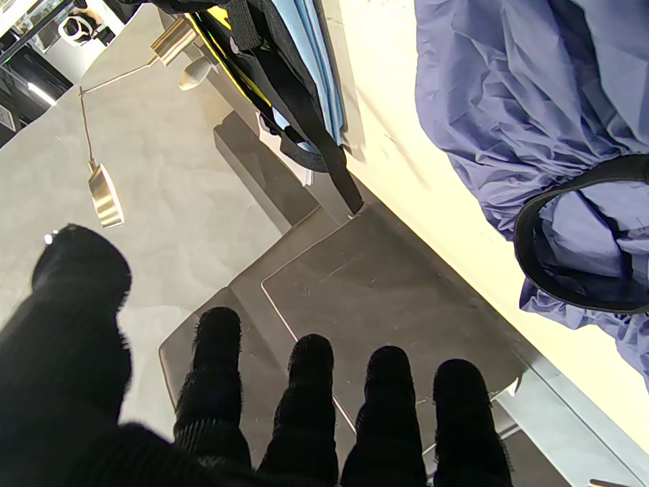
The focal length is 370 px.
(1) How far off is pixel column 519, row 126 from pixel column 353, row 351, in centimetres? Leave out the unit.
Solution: 41.7
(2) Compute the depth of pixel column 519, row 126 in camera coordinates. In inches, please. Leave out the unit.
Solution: 6.6
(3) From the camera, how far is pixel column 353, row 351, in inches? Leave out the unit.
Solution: 20.7
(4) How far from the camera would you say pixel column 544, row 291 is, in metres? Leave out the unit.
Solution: 0.211
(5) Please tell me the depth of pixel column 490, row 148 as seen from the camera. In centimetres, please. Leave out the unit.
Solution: 19.2
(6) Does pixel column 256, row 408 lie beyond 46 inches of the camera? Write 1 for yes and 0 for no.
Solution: 0
